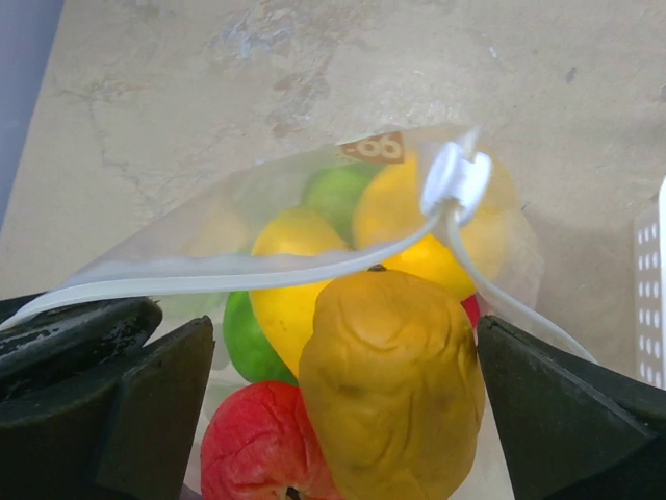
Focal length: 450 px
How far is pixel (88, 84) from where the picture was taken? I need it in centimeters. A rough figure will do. Roughly 44 centimeters.
